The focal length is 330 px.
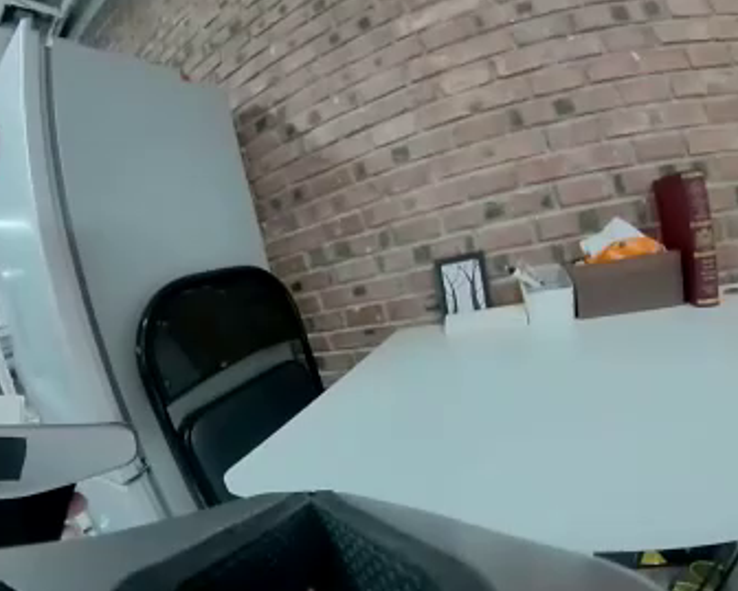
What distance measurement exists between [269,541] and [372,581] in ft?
0.10

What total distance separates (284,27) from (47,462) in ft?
2.75

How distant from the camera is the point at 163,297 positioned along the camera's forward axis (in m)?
0.52

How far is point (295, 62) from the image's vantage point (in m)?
0.64

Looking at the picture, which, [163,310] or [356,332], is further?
[356,332]

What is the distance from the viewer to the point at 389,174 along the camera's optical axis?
0.67 meters

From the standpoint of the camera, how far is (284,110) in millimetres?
699

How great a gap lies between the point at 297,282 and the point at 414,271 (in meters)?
0.32

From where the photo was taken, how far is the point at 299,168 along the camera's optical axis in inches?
29.12

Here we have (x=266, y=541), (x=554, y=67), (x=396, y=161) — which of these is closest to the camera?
(x=266, y=541)

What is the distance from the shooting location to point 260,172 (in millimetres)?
788

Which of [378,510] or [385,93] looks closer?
[378,510]

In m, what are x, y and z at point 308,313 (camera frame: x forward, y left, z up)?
(0.874, 0.160, -0.046)

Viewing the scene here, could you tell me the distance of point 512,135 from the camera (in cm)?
55.2

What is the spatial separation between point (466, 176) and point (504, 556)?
63.1 centimetres

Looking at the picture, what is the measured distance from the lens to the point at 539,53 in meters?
0.48

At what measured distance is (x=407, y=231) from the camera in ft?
2.26

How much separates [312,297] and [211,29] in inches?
29.50

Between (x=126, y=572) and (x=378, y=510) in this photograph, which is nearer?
(x=126, y=572)

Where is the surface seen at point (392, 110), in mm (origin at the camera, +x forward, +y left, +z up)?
(613, -51, 356)

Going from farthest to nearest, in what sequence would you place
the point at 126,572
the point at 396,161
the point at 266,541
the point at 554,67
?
the point at 396,161, the point at 554,67, the point at 266,541, the point at 126,572

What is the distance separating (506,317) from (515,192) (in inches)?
9.16

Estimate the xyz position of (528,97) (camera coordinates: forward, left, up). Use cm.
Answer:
(51.8, -27.6, 33.8)
